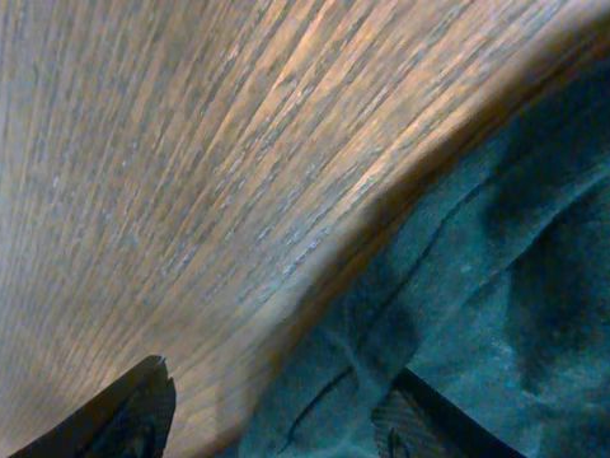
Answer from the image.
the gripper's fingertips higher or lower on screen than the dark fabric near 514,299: lower
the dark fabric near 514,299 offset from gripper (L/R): right by 4.7 cm
